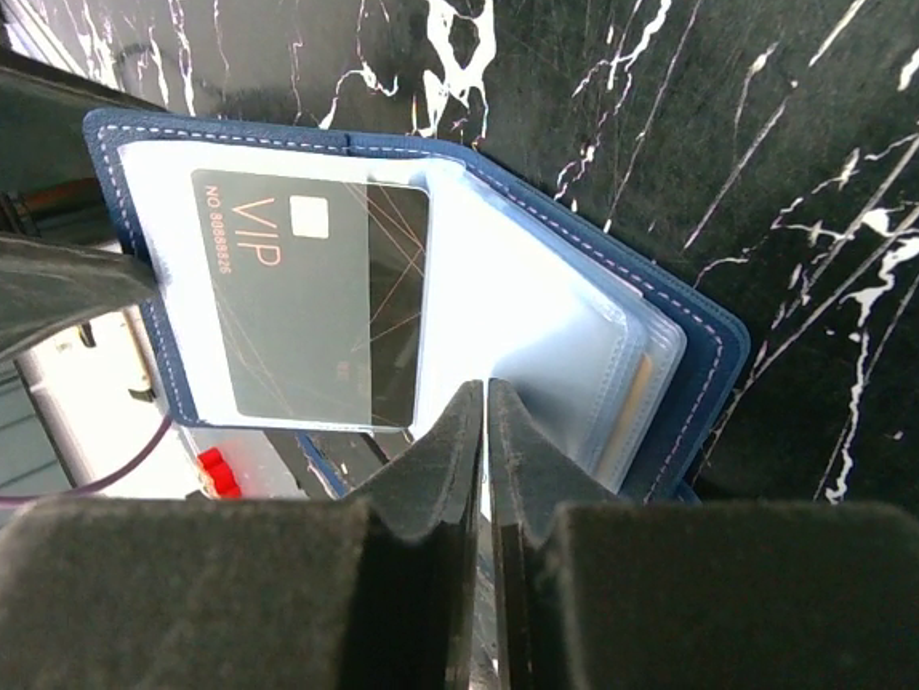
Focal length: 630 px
Prompt: Suppose the planner flips the frame vertically. Which side, left or right, holds the black VIP card at pixel column 316, row 261?
Response: Left

Prompt: Does the right half of the photo contain more or less of the navy-blue folding card holder at pixel column 718, row 336 than the left half?
Response: More

